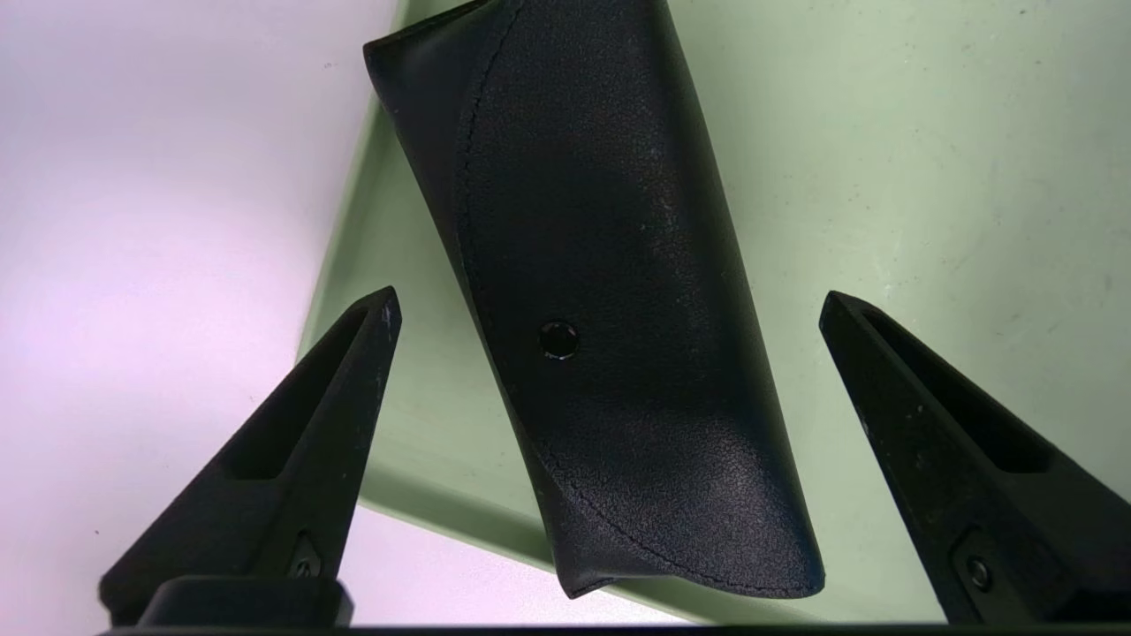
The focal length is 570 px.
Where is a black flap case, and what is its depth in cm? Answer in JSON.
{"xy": [601, 299], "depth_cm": 13.0}
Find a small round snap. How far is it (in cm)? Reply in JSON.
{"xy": [557, 339], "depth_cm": 13.3}
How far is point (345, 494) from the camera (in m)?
0.09
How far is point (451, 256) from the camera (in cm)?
13.9
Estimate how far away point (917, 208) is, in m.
0.16
